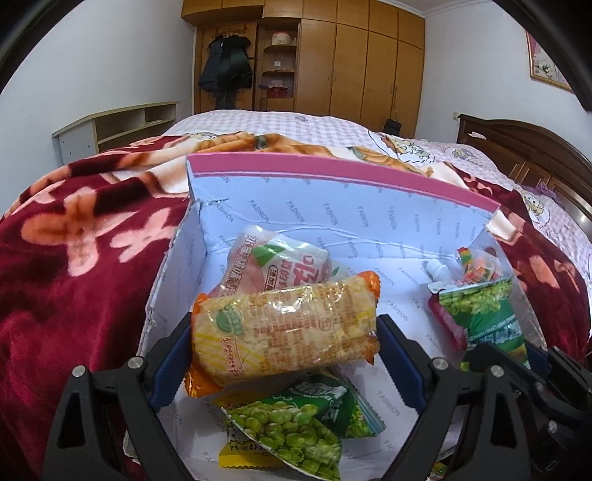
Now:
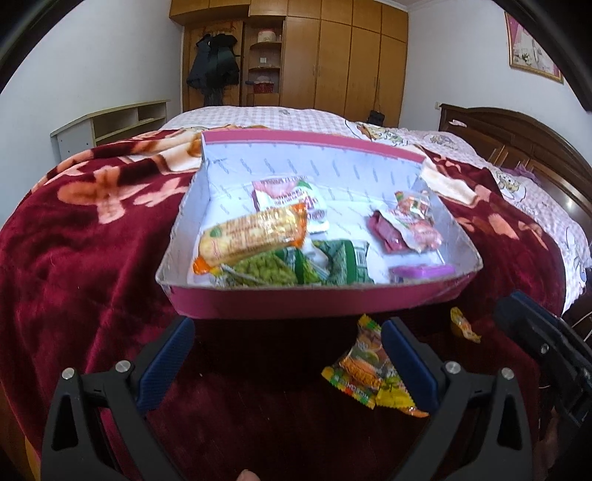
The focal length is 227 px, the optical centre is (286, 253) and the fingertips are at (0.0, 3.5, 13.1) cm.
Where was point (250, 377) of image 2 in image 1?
out of view
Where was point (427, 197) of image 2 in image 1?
[498, 261]
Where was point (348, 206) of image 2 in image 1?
[399, 266]
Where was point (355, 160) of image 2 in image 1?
[420, 207]
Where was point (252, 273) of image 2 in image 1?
[272, 439]
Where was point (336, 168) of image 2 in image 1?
[393, 217]
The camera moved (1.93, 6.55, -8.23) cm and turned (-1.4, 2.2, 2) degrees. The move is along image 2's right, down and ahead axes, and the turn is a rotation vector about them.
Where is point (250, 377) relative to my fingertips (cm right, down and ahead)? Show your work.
Same point in image 1: out of view, so can't triangulate
Estimated depth ≈ 14.5 cm
Right of the camera ≈ -2.6 cm
Down from the camera ≈ 9.0 cm
Offset = (right, down, depth) - fingertips = (-2.6, 9.0, 14.5) - (0.0, 3.5, 13.1) = (-2.6, 5.5, 1.4) cm
Is that point where the fingertips would close? no
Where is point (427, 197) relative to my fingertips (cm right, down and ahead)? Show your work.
Same point in image 1: (498, 261)
Lens distortion: too large to triangulate
Estimated depth ≈ 22.2 cm
Right of the camera ≈ 16.5 cm
Down from the camera ≈ -6.5 cm
Offset = (right, down, depth) - fingertips = (16.5, -6.5, 22.2) - (0.0, 3.5, 13.1) = (16.5, -10.0, 9.1) cm
Is that point where the fingertips would close? no
